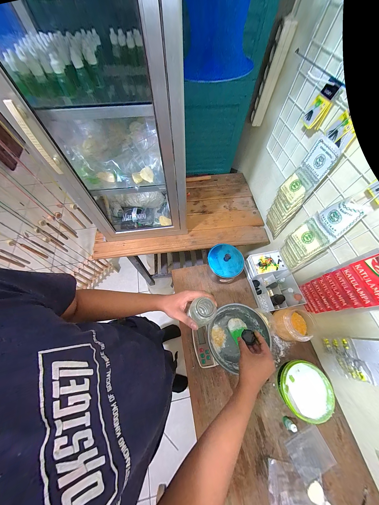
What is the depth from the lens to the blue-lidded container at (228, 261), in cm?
67.3
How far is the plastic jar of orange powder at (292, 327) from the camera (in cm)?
60.1
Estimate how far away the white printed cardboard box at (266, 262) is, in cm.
70.5
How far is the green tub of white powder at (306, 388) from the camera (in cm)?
54.4
